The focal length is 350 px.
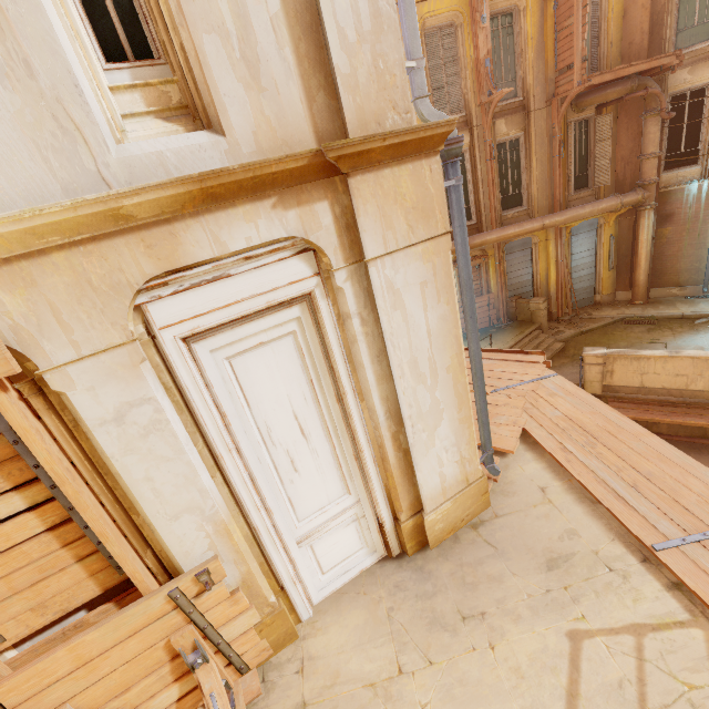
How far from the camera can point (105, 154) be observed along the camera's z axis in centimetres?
240

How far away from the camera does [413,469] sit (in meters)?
4.26

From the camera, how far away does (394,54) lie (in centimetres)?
298

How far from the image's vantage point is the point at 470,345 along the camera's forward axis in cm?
439

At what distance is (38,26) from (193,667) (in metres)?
5.09

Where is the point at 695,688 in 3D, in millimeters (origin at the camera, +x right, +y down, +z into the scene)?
(2843, 2788, 2959)

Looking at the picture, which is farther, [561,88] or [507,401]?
[561,88]

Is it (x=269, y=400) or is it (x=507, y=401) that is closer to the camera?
(x=269, y=400)

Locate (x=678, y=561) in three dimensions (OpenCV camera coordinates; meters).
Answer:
(3.41, 2.18, 3.73)

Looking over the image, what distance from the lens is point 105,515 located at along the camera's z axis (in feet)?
9.65

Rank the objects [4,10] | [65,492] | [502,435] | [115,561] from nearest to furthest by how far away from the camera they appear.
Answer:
[4,10] → [65,492] → [115,561] → [502,435]

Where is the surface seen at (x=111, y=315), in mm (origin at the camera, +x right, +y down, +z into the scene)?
(-1714, -277, 2498)

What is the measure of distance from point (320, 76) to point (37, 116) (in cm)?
199

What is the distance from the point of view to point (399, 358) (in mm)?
3645

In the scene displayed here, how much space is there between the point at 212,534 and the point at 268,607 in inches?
48.8

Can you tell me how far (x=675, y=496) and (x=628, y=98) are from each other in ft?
47.1

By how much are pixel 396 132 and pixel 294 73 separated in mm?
920

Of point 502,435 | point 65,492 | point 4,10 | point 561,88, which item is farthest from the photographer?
point 561,88

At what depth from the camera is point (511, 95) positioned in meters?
13.2

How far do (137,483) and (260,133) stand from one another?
297cm

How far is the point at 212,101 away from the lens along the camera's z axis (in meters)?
2.61

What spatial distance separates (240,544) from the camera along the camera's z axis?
348 cm

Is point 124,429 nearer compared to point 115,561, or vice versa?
point 124,429
